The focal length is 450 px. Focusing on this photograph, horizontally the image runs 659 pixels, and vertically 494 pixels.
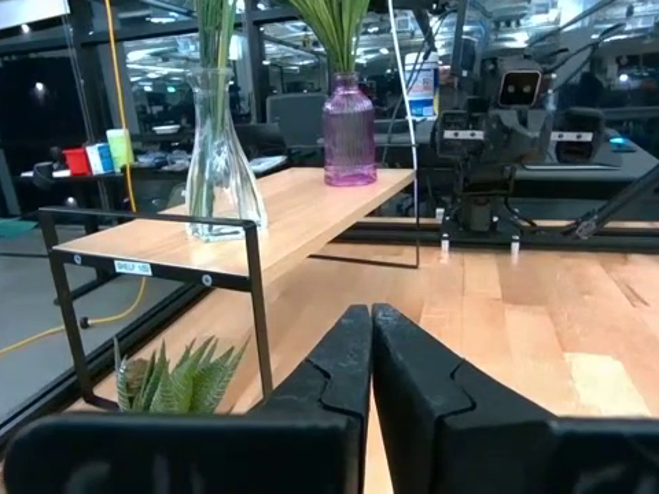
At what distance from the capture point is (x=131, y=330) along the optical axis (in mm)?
488

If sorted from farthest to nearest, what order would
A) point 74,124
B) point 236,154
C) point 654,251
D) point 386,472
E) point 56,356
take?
point 74,124 > point 56,356 > point 654,251 > point 236,154 > point 386,472

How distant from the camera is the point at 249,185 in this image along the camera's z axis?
14.16 inches

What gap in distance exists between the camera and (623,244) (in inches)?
26.79

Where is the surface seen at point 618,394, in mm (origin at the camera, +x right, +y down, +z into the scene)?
(242, 123, 374)

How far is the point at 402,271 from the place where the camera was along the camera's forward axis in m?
0.659

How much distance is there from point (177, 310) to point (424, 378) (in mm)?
535

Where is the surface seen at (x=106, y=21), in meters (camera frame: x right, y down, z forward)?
(-1.745, -1.767, 3.411)

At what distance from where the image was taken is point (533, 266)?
25.61 inches

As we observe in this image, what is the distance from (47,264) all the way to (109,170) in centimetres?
165.8

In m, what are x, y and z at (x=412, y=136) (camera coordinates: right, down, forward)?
(0.198, -0.264, 1.071)

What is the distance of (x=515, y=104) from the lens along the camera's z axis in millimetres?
556

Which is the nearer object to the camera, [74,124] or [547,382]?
[547,382]

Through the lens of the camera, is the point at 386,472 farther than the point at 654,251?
No

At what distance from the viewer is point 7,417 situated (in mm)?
343

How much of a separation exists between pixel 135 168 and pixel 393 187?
211.5 centimetres

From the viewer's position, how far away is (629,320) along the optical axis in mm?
490

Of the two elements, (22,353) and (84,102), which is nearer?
(22,353)

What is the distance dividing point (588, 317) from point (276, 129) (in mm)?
2136

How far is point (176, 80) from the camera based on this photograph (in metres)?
3.469

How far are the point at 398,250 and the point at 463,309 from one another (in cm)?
22.4

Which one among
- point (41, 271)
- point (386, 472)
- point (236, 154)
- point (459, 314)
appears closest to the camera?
point (386, 472)

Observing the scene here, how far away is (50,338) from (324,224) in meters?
2.481
